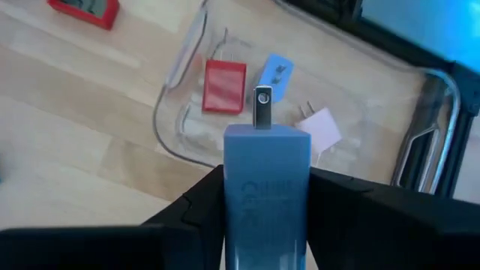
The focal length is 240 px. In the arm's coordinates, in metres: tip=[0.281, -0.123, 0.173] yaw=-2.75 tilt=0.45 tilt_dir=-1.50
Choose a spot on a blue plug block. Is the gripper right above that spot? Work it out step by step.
Blue plug block: at (265, 153)
Going straight down, the gripper lands at: (262, 175)
Offset right in the image ≈ -0.007 m
Offset up in the image ≈ 0.010 m
Image right, in the arm's axes = (cos(yaw), sin(yaw)) = (cos(-2.75), sin(-2.75)) = (-0.924, -0.382)
Image up, in the arm's axes = (-sin(yaw), cos(yaw)) = (0.382, -0.924)
Move = offset right × image right + offset up × image up = -0.007 × (-0.924, -0.382) + 0.010 × (0.382, -0.924) = (0.010, -0.007) m
New position = tip + move = (0.281, -0.123) + (0.010, -0.007) = (0.291, -0.130) m
Length of the move = √(0.010² + (-0.007)²) = 0.012 m
Lined up (within 0.02 m)? 0.012 < 0.02, so yes
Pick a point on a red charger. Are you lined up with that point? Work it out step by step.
Red charger: at (226, 73)
Going straight down, the gripper lands at: (262, 175)
Offset right in the image ≈ -0.003 m
Offset up in the image ≈ 0.095 m
Image right, in the arm's axes = (cos(yaw), sin(yaw)) = (cos(-2.75), sin(-2.75)) = (-0.924, -0.382)
Image up, in the arm's axes = (-sin(yaw), cos(yaw)) = (0.382, -0.924)
Move = offset right × image right + offset up × image up = -0.003 × (-0.924, -0.382) + 0.095 × (0.382, -0.924) = (0.039, -0.087) m
New position = tip + move = (0.281, -0.123) + (0.039, -0.087) = (0.320, -0.210) m
Length of the move = √(0.039² + (-0.087)²) = 0.095 m
Lined up (within 0.02 m)? 0.095 ≥ 0.02, so no
